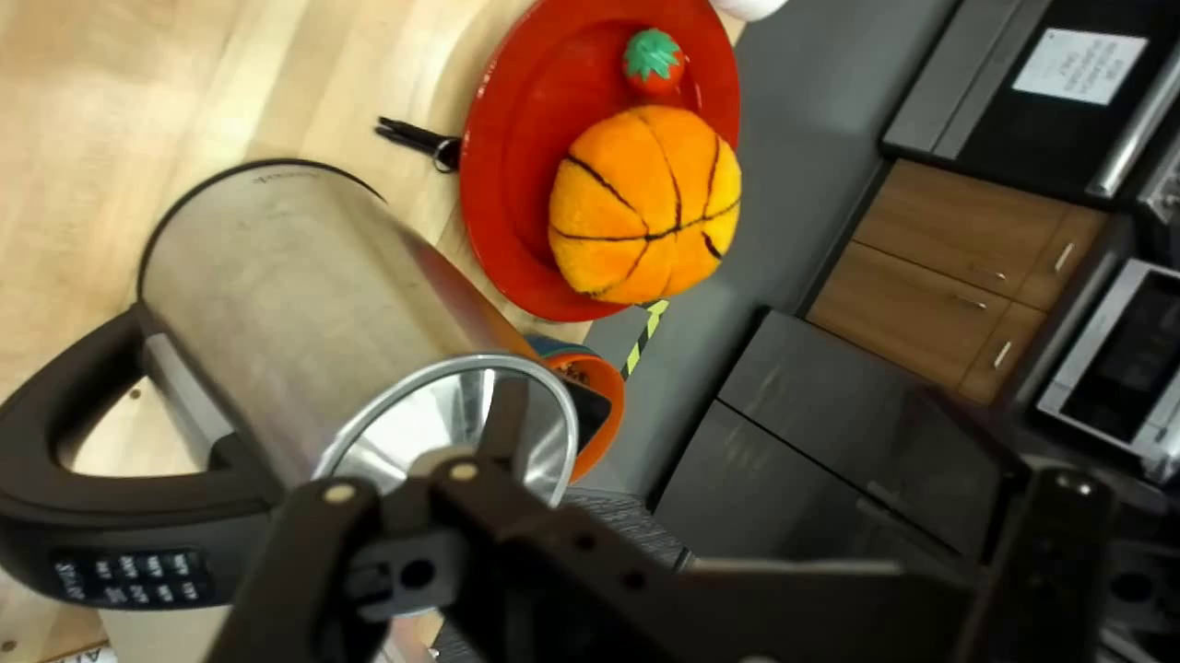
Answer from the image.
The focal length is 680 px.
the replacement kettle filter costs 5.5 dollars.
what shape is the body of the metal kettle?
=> roughly a cylinder
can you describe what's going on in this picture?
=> a gripper is close to a shiny metal kettle with a black handle on a light wooden surface, with some toys and dishes nearby. in the background there's a kitchen area with wooden drawers, dark cabinets and appliances, and the whole view looks tilted.
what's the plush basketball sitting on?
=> the plush basketball is sitting on a red plate.
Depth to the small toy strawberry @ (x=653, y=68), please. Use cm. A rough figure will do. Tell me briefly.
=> 47 cm.
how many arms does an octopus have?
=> eight arms
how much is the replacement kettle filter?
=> the replacement kettle filter costs 5.5 dollars.
